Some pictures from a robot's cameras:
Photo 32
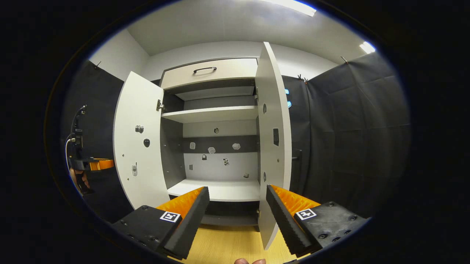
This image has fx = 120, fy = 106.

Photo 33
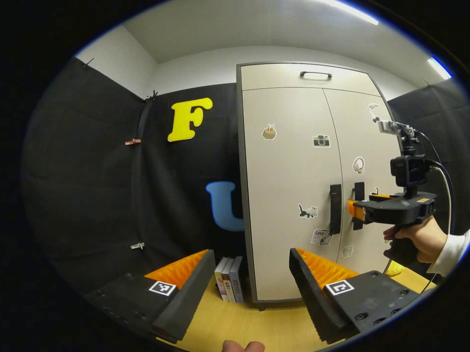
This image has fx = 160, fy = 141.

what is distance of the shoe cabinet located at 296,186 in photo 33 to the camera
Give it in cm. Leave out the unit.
37.9

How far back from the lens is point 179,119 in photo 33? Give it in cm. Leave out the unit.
90.9

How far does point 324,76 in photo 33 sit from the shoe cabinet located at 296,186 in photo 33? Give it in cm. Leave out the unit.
46.0

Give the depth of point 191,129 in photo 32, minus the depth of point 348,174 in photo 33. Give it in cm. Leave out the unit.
46.5

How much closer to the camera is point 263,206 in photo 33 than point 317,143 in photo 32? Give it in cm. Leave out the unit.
58.5

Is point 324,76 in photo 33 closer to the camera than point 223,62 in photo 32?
Yes.

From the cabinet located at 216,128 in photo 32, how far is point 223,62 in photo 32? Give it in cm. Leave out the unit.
49.1

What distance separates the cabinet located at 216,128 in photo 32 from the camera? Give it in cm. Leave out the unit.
81.7

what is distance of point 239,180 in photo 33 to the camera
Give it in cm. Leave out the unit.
84.6

